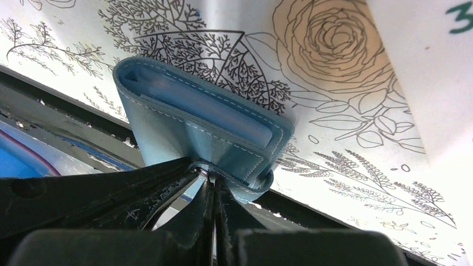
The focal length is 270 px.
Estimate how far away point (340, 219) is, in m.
0.16
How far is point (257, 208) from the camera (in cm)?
19.7
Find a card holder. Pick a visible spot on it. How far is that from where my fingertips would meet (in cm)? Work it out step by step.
Where the fingertips would meet: pixel (215, 183), depth ≈ 14.9 cm
Card holder: pixel (194, 121), depth ≈ 10.8 cm
Ahead = object depth - fingertip depth = 10.8 - 14.9 = -4.1 cm
Right of the fingertips ≈ -0.9 cm
Down from the fingertips ≈ -3.0 cm
Distance = sqrt(ahead^2 + right^2 + down^2) = sqrt((-4.1)^2 + (-0.9)^2 + (-3.0)^2) = 5.2 cm
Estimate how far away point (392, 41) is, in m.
0.06
